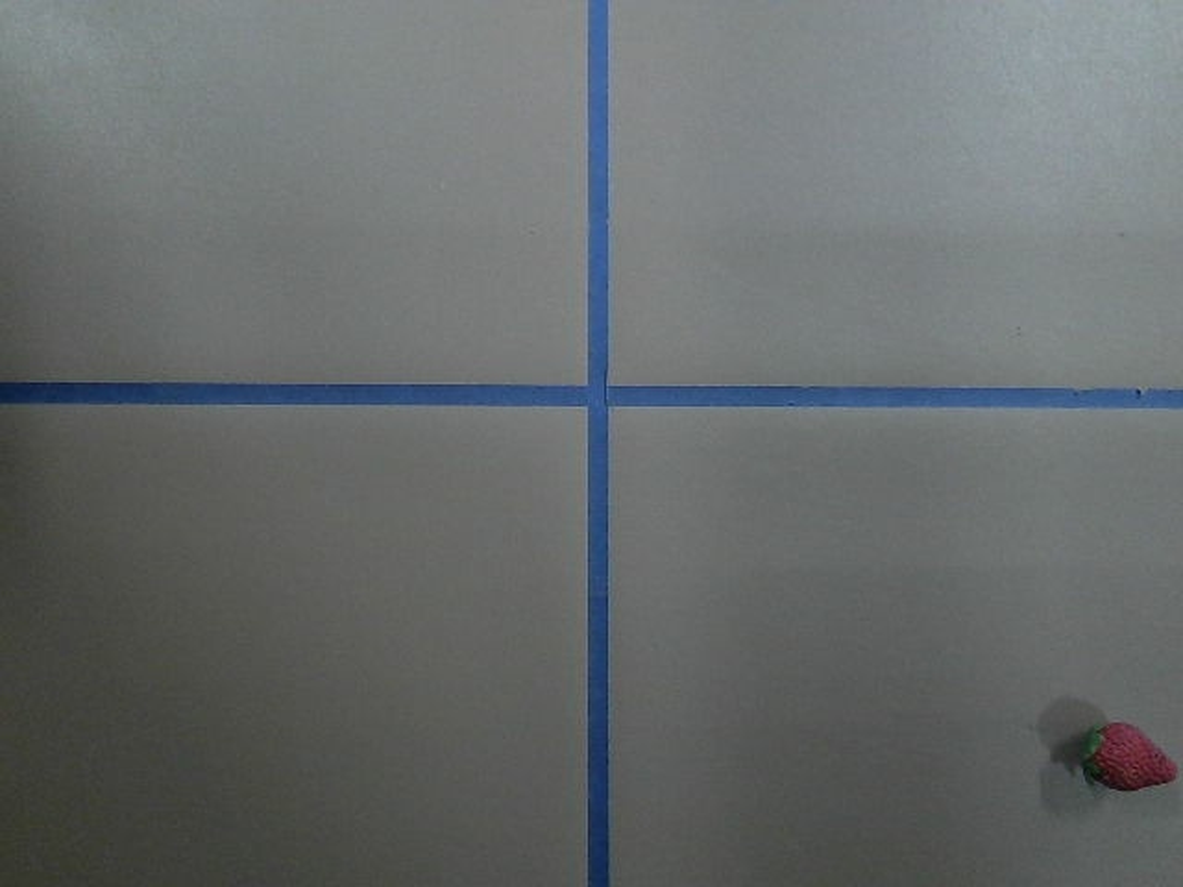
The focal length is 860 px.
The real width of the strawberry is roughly 3.5 cm.
